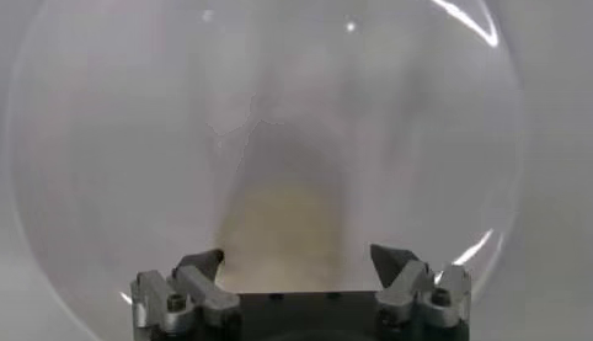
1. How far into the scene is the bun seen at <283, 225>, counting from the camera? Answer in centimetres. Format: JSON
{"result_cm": 26.6}
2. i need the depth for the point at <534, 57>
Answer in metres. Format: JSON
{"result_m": 0.289}
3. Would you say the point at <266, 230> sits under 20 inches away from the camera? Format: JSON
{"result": true}
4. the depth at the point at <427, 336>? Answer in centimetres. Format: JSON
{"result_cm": 14.3}
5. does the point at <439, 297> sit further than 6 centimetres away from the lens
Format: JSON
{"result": true}
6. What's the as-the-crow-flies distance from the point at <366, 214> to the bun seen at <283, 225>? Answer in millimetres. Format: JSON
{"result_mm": 56}
